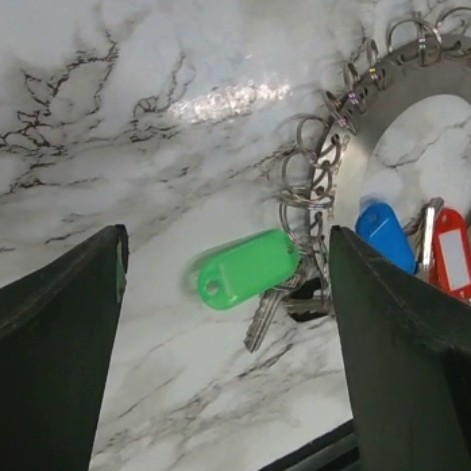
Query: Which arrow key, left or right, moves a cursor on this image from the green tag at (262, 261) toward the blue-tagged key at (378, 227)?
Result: Right
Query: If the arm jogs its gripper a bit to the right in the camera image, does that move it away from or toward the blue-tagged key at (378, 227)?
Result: Toward
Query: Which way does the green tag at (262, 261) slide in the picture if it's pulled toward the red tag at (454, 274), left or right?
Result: Right
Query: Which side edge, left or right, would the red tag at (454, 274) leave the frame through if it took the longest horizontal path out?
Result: Left
